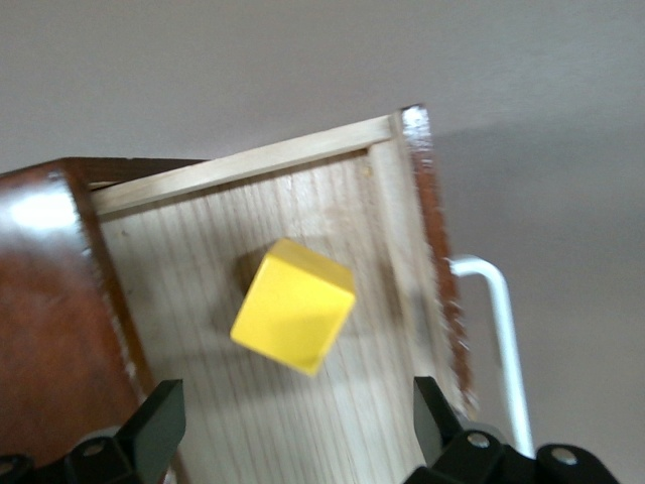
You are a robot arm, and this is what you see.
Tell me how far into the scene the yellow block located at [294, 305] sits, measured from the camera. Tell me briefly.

The camera is 176 mm from the yellow block located at [294, 305].

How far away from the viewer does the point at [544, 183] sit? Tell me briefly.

326 mm from the camera.

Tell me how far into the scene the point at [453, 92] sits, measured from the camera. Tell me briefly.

318 mm from the camera.

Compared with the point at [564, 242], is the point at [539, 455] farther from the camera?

No

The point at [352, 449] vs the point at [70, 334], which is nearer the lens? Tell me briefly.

The point at [70, 334].

